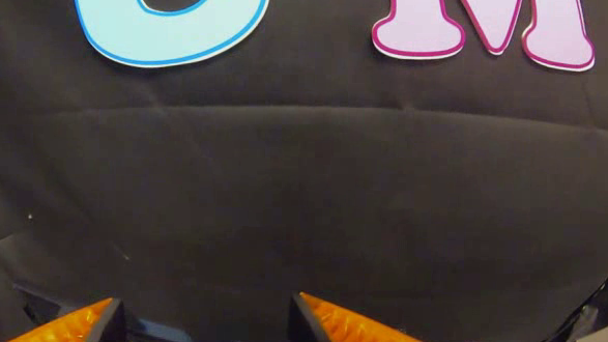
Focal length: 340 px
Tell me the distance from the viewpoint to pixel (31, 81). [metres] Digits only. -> 0.414
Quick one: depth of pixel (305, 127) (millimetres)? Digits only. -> 424
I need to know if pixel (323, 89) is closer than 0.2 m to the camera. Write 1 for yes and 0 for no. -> 0
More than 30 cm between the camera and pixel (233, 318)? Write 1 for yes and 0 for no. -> 1
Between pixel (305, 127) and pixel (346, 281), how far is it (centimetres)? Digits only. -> 29.5
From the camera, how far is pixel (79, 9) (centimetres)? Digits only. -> 36.0
